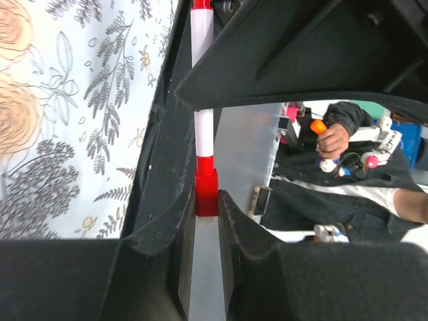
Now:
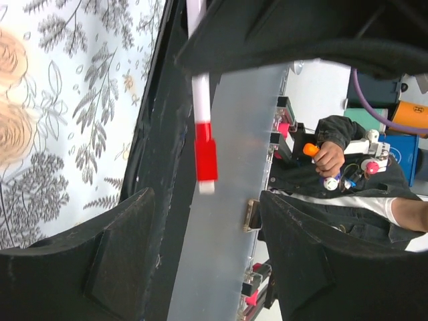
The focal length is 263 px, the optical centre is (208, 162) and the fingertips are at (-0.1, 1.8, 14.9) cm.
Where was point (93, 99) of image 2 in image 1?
[107, 78]
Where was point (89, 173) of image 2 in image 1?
[101, 162]
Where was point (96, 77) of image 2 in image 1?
[110, 52]
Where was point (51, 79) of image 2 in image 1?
[61, 54]
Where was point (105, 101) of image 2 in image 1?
[120, 81]
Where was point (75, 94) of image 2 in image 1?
[87, 72]
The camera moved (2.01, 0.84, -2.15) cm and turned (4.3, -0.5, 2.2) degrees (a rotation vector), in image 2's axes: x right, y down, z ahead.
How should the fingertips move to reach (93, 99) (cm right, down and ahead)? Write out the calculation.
Match in image 1: (107, 78)
Lens distortion: small
Corrected for the turn = (107, 78) rotated by (-4.3, 0.5, -2.2) degrees = (109, 103)
Shift in x = 109 − 93 = 16 px
Pixels from centre = 109 − 208 = -99 px
Depth = (focal length × move right − pixels from centre × move ahead) / shift = (263 × 2.01 − (-99) × (-2.15)) / 16 = (528.63 − 212.85) / 16 = 315.78 / 16 = 19.7 cm
Right of the camera = (x − centre x) × depth / focal length = (93 − 208) × 19.7 / 263 = -8.6 cm
Down from the camera = (y − centre y) × depth / focal length = (99 − 162) × 19.7 / 263 = -4.7 cm
Offset = (right, down, depth) − fingertips = (-8.6, -4.7, 19.7) − (-0.1, 1.8, 14.9) = (-8.5, -6.5, 4.8) cm
If I closed now, would that point be between the fingertips? no
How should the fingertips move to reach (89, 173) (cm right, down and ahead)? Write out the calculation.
Match in image 1: (101, 162)
Lens distortion: small
Corrected for the turn = (101, 162) rotated by (-4.3, 0.5, -2.2) degrees = (104, 186)
Shift in x = 104 − 89 = 15 px
Pixels from centre = 104 − 208 = -104 px
Depth = (focal length × move right − pixels from centre × move ahead) / shift = (263 × 2.01 − (-104) × (-2.15)) / 15 = (528.63 − 223.6) / 15 = 305.03 / 15 = 20.3 cm
Right of the camera = (x − centre x) × depth / focal length = (89 − 208) × 20.3 / 263 = -9.2 cm
Down from the camera = (y − centre y) × depth / focal length = (173 − 162) × 20.3 / 263 = 0.8 cm
Offset = (right, down, depth) − fingertips = (-9.2, 0.8, 20.3) − (-0.1, 1.8, 14.9) = (-9.1, -1.0, 5.4) cm
If I closed now, would that point be between the fingertips? no
